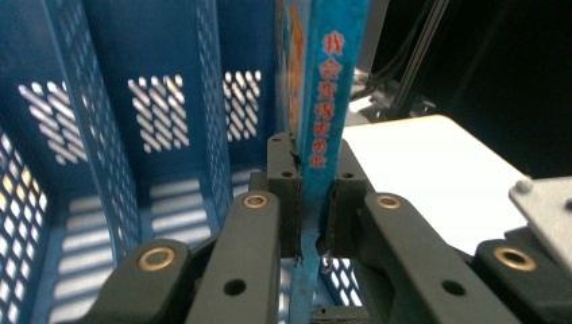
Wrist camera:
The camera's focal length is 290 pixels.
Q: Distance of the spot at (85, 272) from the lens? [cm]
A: approximately 27.2 centimetres
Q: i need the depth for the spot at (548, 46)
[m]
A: approximately 1.084 metres
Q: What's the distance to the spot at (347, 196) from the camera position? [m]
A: approximately 0.085 metres
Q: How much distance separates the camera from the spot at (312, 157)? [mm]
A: approximately 79 millimetres
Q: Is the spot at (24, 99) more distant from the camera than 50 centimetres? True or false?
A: false
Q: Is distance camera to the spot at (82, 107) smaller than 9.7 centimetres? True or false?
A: false
